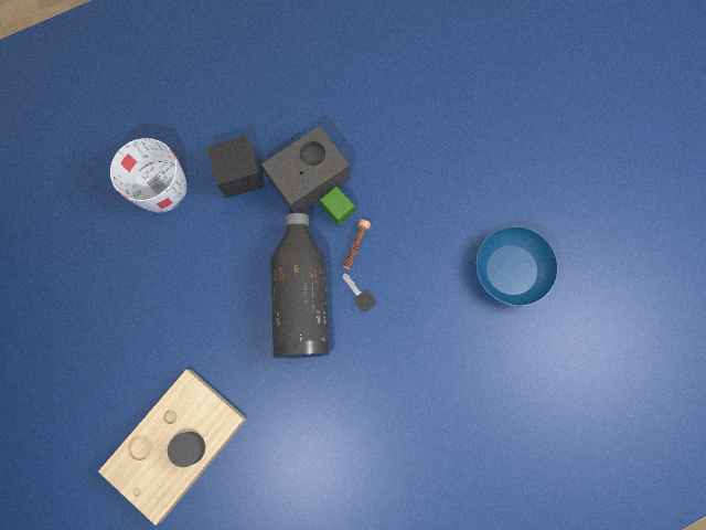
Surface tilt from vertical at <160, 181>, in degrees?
about 90°
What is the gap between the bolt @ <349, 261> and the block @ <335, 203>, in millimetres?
about 13 millimeters
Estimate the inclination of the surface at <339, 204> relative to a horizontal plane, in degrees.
about 0°
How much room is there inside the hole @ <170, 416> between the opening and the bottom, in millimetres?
about 10 millimeters
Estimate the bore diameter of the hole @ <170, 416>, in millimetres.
about 16 millimeters
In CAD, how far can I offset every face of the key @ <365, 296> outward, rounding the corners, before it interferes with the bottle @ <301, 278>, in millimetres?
about 28 millimeters
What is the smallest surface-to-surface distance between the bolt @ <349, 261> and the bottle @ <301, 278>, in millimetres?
about 27 millimeters
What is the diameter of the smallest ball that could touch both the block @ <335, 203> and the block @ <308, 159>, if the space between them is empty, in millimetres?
about 5 millimeters
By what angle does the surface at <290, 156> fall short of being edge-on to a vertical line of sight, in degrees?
about 90°
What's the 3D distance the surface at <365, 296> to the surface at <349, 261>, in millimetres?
about 50 millimeters
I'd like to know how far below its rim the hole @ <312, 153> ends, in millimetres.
about 18 millimeters
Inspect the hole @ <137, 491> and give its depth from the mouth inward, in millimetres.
about 5 millimeters
